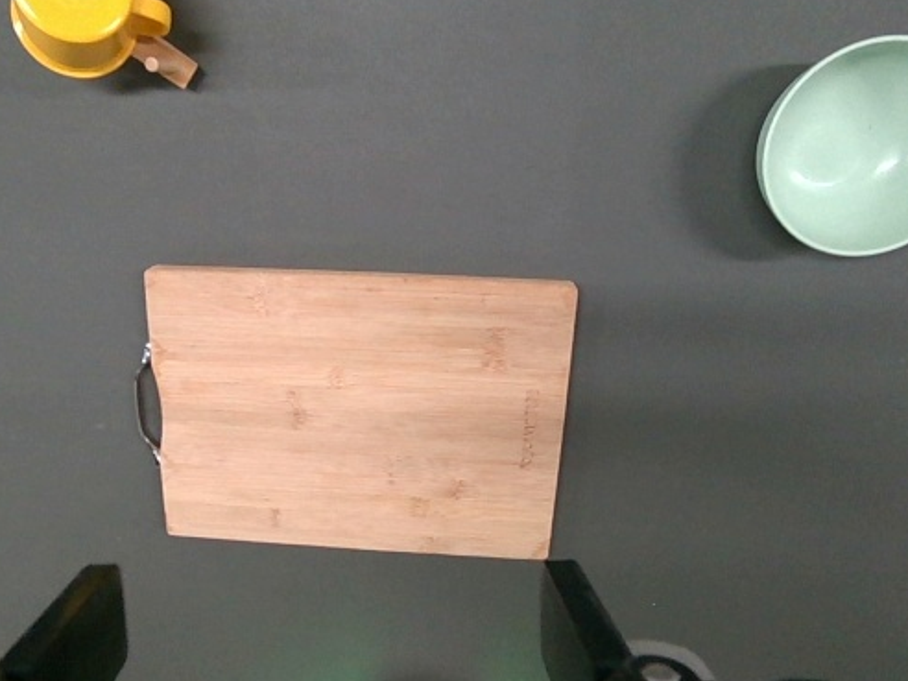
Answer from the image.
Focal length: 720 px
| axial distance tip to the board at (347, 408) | 0.407 metres |
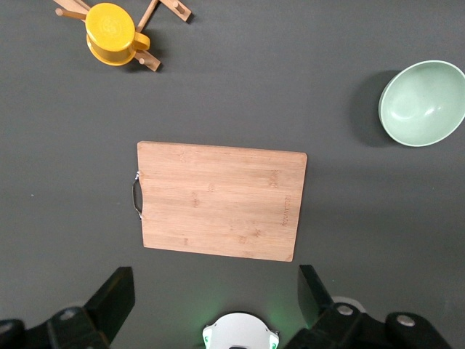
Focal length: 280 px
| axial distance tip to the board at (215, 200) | 0.410 metres |
